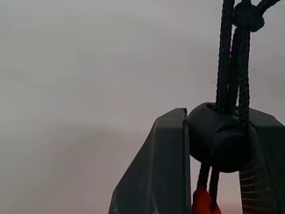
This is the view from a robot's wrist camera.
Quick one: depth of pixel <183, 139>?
7.9 cm
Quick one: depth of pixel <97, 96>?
14.9 cm
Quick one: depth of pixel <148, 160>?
7.4 cm
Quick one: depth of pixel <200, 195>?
8.4 cm
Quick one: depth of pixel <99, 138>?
13.6 cm
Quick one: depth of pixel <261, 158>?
7.3 cm
